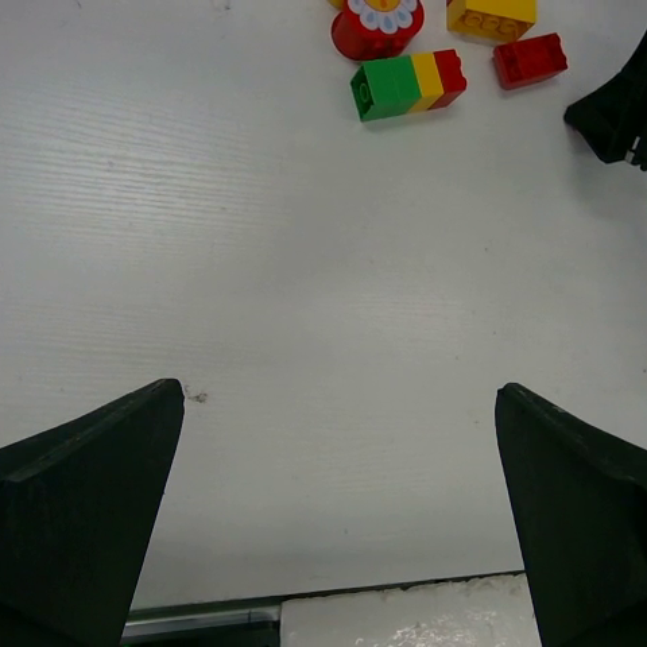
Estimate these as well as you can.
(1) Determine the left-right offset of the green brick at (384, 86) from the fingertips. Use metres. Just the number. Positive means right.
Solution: +0.026
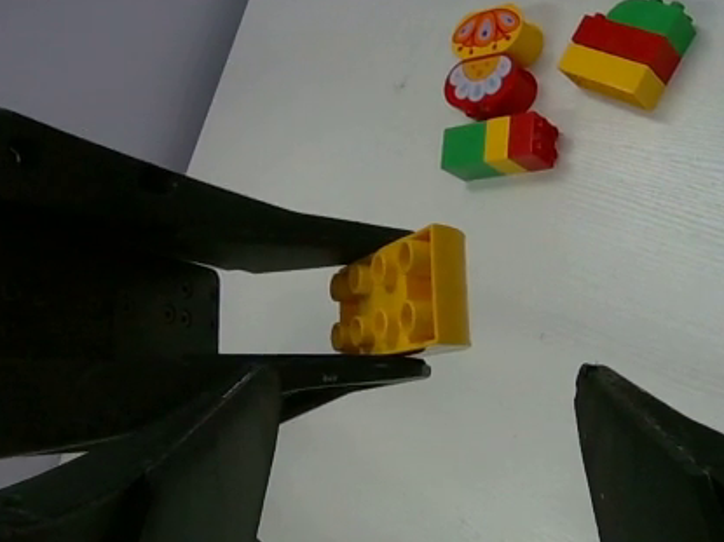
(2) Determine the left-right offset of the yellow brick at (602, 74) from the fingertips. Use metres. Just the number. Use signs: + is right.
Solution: +0.111
